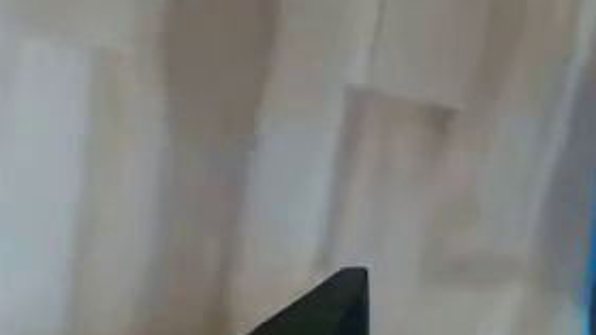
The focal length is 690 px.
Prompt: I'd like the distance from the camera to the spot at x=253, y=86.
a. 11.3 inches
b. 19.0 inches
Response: a. 11.3 inches

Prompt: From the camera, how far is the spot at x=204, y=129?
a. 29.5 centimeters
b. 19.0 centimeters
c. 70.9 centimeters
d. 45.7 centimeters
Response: a. 29.5 centimeters

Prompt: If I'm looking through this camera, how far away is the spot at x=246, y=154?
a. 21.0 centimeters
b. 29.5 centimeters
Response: b. 29.5 centimeters

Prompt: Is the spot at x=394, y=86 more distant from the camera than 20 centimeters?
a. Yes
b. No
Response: a. Yes

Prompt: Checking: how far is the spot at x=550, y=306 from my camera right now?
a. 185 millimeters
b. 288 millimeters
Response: b. 288 millimeters

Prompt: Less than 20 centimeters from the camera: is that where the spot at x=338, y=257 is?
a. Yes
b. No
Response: b. No

